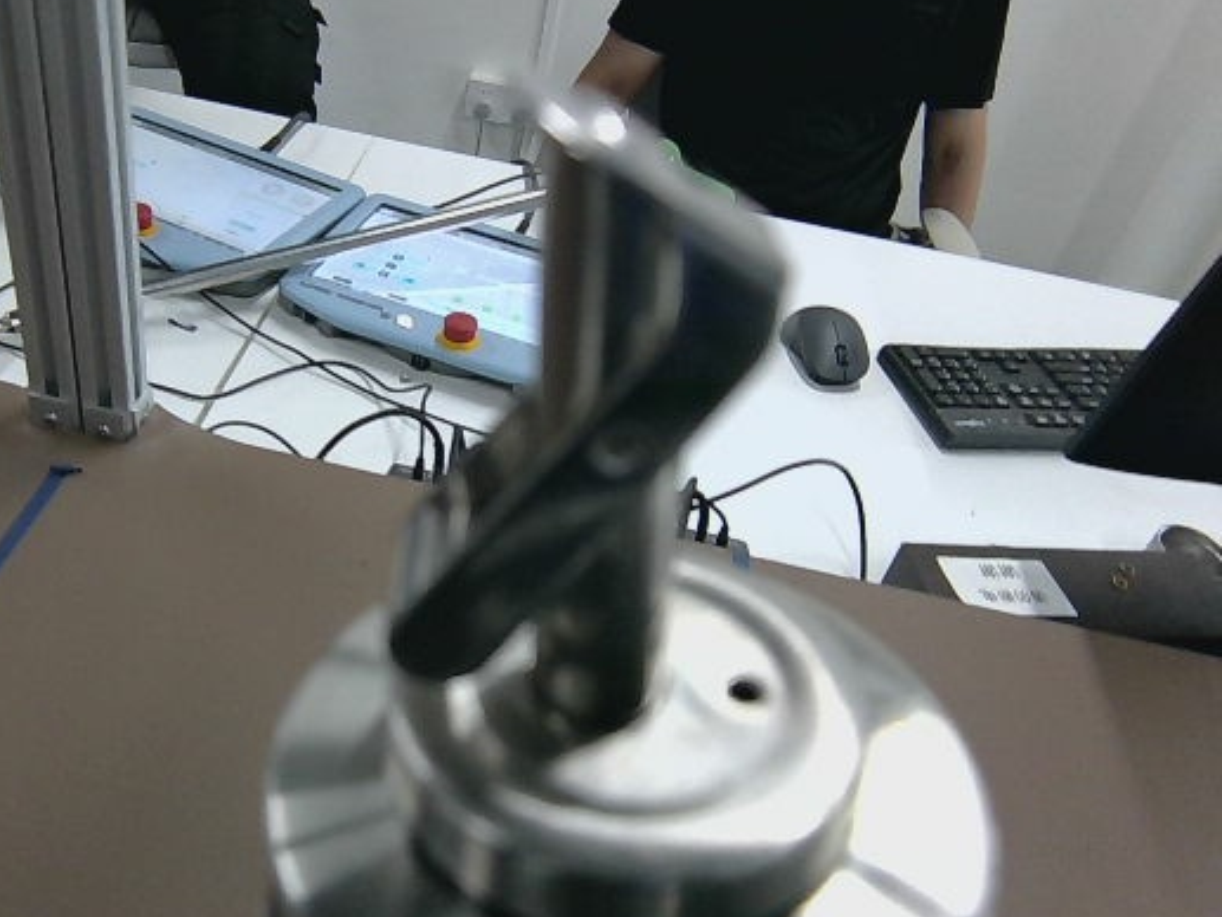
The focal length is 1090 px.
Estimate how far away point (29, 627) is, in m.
0.550
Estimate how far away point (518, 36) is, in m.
2.355
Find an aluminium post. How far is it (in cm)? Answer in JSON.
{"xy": [67, 168], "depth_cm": 54.7}
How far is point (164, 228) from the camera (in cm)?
99.5
